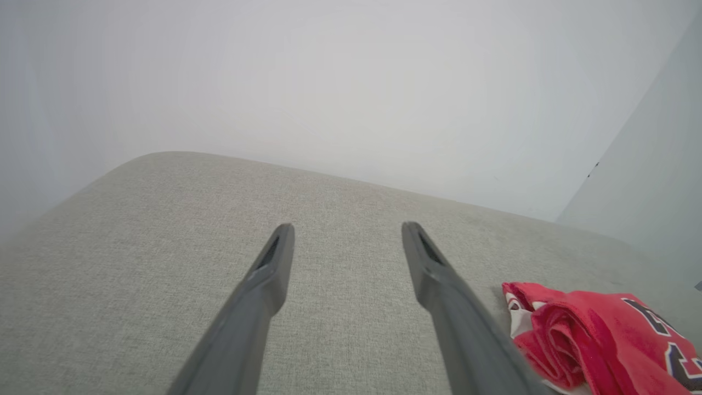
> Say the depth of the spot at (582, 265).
It's about 36.3 centimeters away.
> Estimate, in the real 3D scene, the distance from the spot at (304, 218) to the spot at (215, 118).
Close to 38.2 centimeters.
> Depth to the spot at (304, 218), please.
The camera is 33.7 centimeters from the spot at (304, 218).
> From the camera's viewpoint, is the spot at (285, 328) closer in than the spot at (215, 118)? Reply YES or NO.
YES
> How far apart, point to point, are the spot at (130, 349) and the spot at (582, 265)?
About 51.6 centimeters apart.
